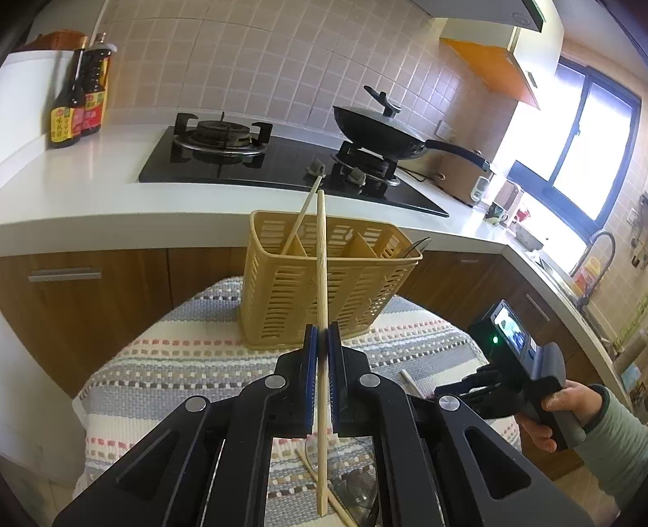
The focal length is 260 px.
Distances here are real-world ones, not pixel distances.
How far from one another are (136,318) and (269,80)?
76.0 cm

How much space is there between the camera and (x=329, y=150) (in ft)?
2.544

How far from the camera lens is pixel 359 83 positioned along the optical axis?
76.5 centimetres

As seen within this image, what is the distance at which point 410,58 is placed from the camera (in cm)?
74.1

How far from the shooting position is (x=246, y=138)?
0.496 m

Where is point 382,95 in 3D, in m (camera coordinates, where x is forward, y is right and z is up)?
(0.507, 0.142, 0.409)

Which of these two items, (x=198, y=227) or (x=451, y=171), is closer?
(x=198, y=227)

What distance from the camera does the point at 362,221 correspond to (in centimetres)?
29.6

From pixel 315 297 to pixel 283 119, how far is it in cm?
75.1

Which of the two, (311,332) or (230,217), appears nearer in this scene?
(311,332)

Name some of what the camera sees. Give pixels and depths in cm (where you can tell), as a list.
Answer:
- yellow slotted utensil basket [290,288]: 22.7 cm
- black wok [378,132]: 55.4 cm
- wooden chopstick [322,260]: 14.0 cm
- white counter [75,190]
- striped woven mat [179,368]: 22.6 cm

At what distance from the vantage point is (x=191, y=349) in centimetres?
24.9

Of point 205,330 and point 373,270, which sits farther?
point 205,330

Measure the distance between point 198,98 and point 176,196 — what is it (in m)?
0.568

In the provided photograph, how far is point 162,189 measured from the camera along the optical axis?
0.907 feet

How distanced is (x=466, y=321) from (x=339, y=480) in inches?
38.38

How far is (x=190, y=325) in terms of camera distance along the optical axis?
0.270 metres

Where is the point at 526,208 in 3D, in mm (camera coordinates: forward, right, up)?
(1114, 1188, 333)
